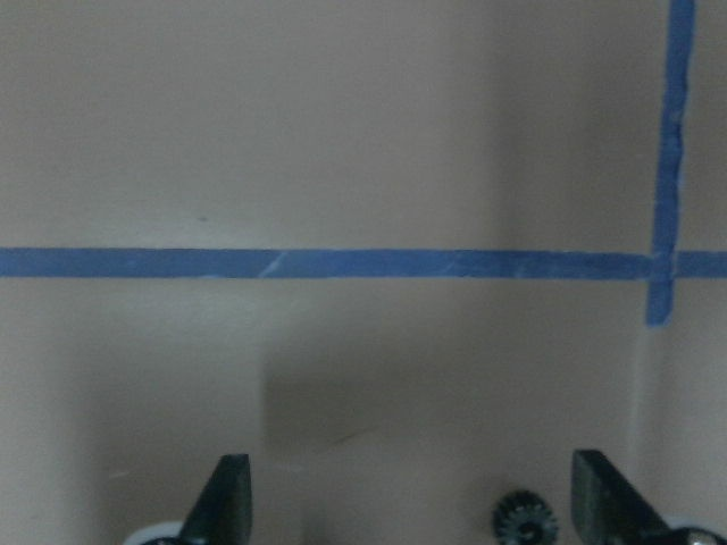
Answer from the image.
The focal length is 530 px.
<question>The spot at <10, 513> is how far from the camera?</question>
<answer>The spot at <10, 513> sits about 7.3 in away.</answer>
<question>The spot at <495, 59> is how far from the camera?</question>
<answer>The spot at <495, 59> sits about 7.1 in away.</answer>
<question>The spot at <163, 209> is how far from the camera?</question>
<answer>The spot at <163, 209> sits about 7.1 in away.</answer>
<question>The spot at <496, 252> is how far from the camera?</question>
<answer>The spot at <496, 252> sits about 7.3 in away.</answer>
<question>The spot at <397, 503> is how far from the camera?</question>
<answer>The spot at <397, 503> sits about 7.6 in away.</answer>
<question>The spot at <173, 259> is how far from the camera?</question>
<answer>The spot at <173, 259> sits about 7.2 in away.</answer>
